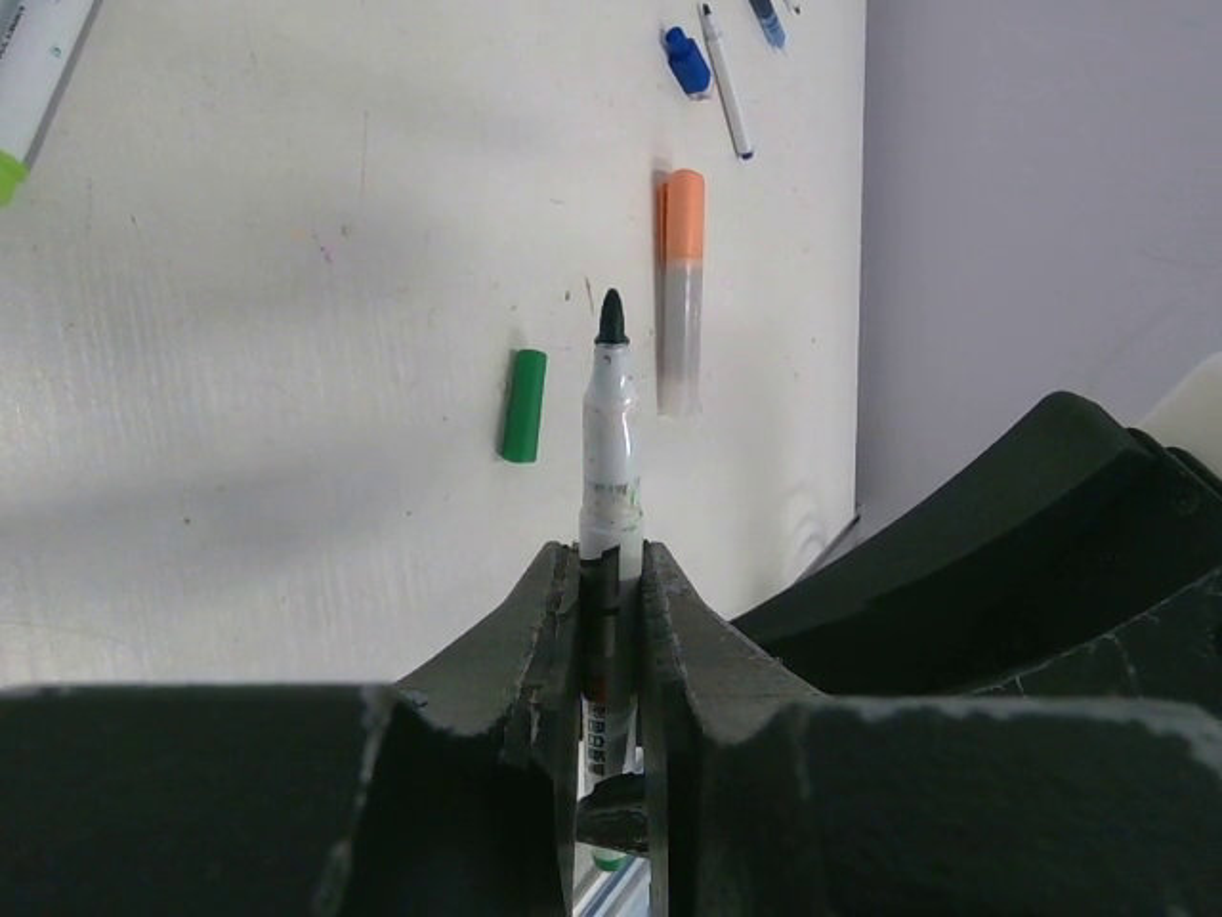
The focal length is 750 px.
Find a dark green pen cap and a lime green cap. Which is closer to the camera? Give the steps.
Dark green pen cap: pixel (520, 447), depth ≈ 27.1 cm
Lime green cap: pixel (14, 180), depth ≈ 13.7 cm
Depths: 13.7 < 27.1
Answer: lime green cap
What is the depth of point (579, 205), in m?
0.30
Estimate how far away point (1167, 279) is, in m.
0.64
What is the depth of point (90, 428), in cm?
15.6
